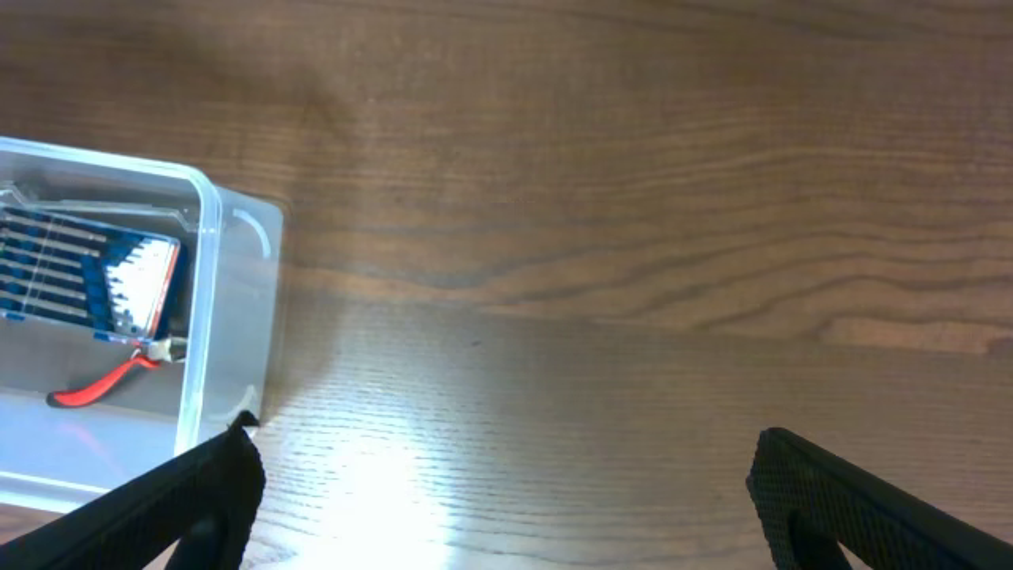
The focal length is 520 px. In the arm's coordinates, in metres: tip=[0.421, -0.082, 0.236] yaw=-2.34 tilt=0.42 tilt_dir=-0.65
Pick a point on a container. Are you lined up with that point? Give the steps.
Container: at (75, 452)
Going straight down, the gripper lands at: (522, 330)
Error right in the image ~ -0.320 m
Error up in the image ~ -0.093 m
Image right, in the arm's axes = (cos(yaw), sin(yaw)) = (cos(-2.34), sin(-2.34)) = (-0.696, -0.718)
Image up, in the arm's axes = (-sin(yaw), cos(yaw)) = (0.718, -0.696)
Move = error right * image right + error up * image up = -0.320 * (-0.696, -0.718) + (-0.093) * (0.718, -0.696) = (0.156, 0.294) m
Goal = tip + move = (0.421, -0.082) + (0.156, 0.294) = (0.577, 0.212) m
Distance to move = sqrt(0.156**2 + 0.294**2) = 0.333 m
Lined up (within 0.02 m)? 0.333 >= 0.02, so no
